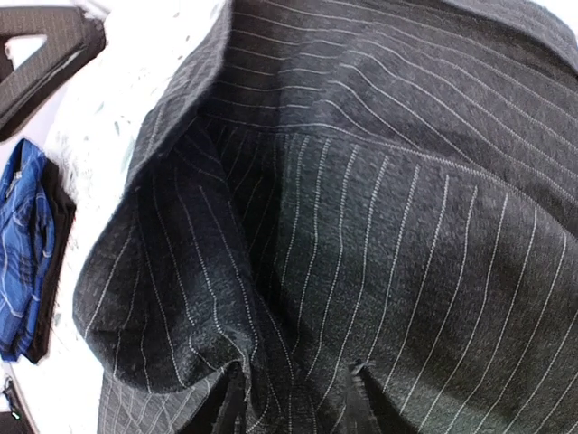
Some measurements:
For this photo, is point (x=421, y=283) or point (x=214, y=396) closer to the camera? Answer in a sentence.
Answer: Comparing how far point (x=421, y=283) and point (x=214, y=396) are from the camera, the nearer is point (x=214, y=396).
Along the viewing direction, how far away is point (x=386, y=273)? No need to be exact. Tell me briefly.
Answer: The camera sees point (x=386, y=273) at a depth of 10 centimeters.
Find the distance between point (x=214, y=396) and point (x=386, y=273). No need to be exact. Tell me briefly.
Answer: From point (x=214, y=396) to point (x=386, y=273) it is 7 centimeters.
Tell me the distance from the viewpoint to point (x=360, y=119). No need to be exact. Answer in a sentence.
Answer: In this image, the depth of point (x=360, y=119) is roughly 12 centimeters.
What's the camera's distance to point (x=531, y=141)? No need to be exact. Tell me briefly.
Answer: The camera's distance to point (x=531, y=141) comes out to 10 centimeters.
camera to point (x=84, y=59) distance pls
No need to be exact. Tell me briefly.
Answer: Point (x=84, y=59) lies at roughly 9 centimeters from the camera.
